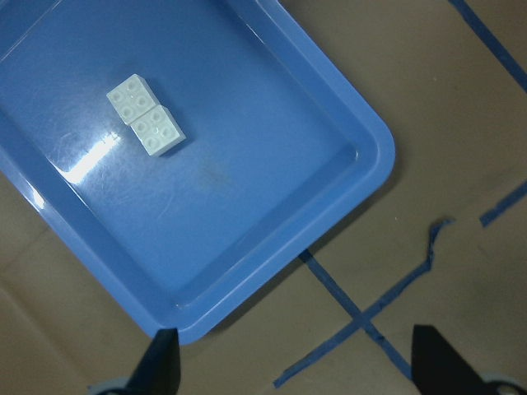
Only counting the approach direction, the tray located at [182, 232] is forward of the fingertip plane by 0.190 m.
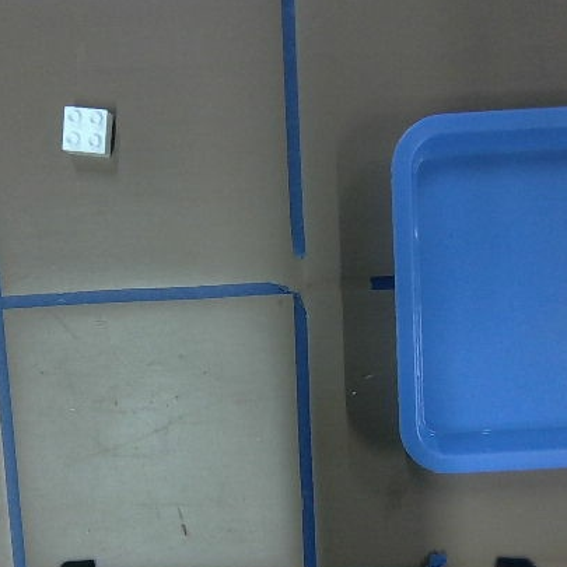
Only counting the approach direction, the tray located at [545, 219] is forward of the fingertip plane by 0.356 m.
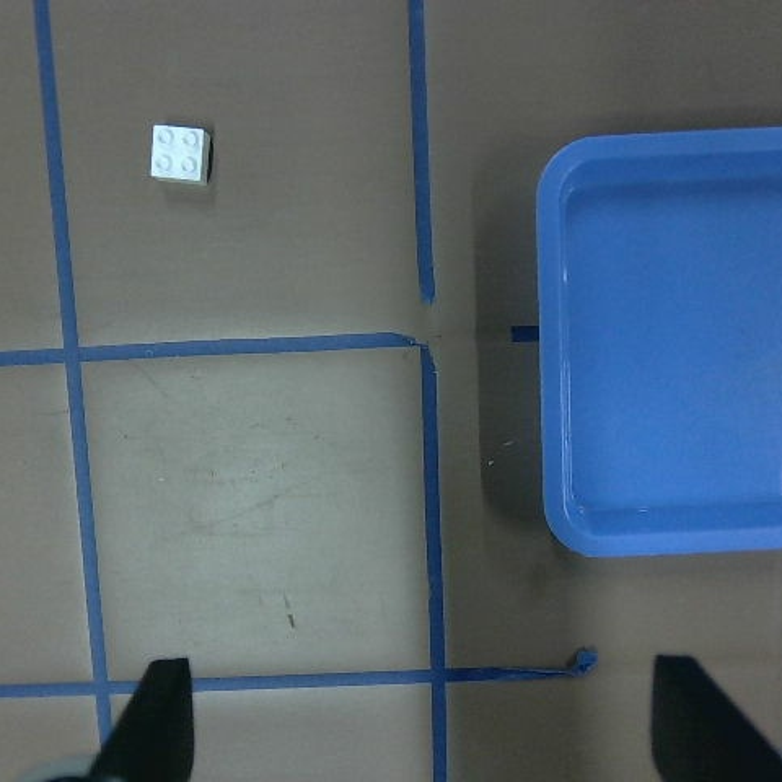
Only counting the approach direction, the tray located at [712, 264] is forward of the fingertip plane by 0.353 m.
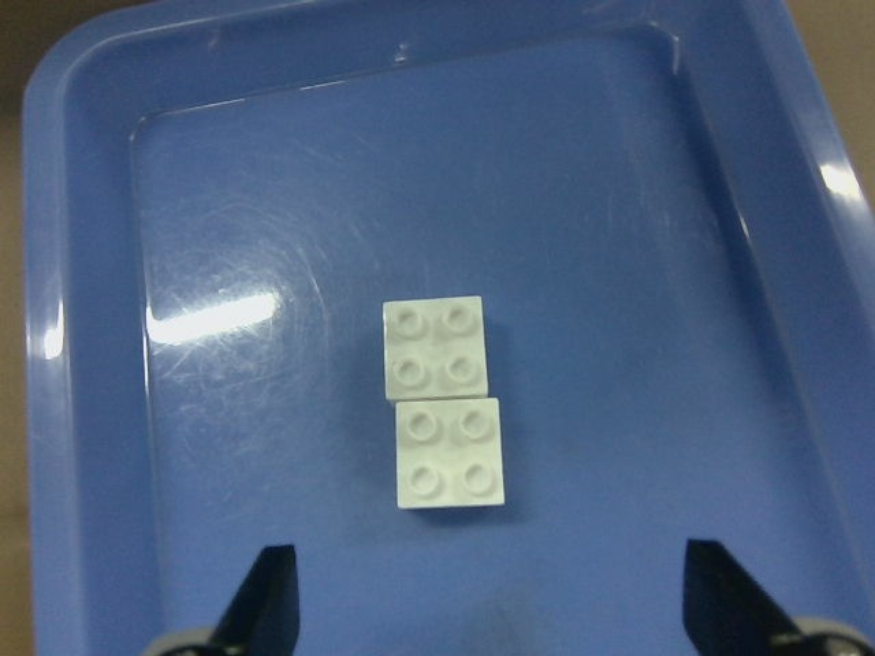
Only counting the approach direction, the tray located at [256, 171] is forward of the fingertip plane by 0.093 m.
